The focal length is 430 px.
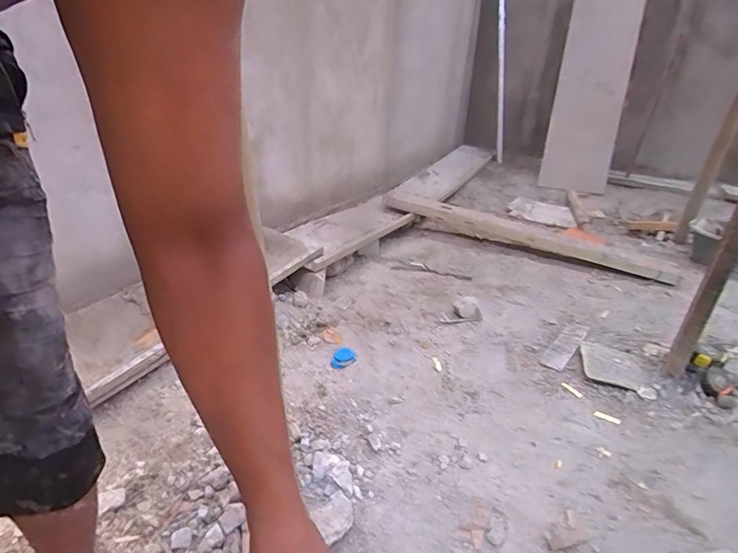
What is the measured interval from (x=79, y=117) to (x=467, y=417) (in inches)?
48.41

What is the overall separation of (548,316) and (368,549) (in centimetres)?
108.1

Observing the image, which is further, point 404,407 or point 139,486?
point 404,407

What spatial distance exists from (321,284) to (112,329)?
648mm

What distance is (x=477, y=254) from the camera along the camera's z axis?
79.10 inches

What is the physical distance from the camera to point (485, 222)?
214.0 centimetres

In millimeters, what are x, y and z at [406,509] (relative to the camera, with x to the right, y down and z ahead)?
(76, 465, 852)

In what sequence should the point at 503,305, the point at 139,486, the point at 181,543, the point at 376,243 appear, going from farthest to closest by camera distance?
the point at 376,243 → the point at 503,305 → the point at 139,486 → the point at 181,543

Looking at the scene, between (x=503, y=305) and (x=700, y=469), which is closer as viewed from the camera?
(x=700, y=469)

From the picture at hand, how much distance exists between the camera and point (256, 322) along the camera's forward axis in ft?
1.128

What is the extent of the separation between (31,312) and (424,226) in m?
1.986

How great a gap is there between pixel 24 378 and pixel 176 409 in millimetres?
647

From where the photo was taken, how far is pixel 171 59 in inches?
8.65

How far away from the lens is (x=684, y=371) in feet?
4.113

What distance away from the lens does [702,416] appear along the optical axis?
1.133 metres

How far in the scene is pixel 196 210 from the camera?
0.296 metres

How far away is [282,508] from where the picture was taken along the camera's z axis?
34.2cm

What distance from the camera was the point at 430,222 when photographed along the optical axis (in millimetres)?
2262

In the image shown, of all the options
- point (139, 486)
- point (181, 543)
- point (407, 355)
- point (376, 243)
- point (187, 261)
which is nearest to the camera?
point (187, 261)

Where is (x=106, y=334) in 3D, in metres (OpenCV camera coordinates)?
(-0.692, 0.152, 1.126)

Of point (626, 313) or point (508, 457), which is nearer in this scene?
point (508, 457)

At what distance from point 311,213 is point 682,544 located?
5.443ft

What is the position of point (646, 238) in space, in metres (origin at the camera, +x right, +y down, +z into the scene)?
(1.547, -0.215, 2.381)
